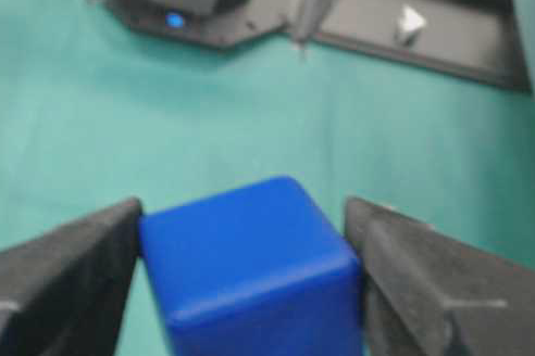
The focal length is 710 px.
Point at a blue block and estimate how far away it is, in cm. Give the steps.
Position in the image: (256, 277)
Opposite edges: (167, 331), (360, 274)
Size in pixels = √((360 - 167)² + (331 - 274)²) = 201 px
Real size ≈ 3.5 cm
Distance from the camera = focal length · real size / size in pixels = 710 · 3.5 / 201 = 12.4 cm
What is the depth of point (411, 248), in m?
0.114
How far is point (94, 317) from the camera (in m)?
0.127
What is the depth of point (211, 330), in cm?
11.1
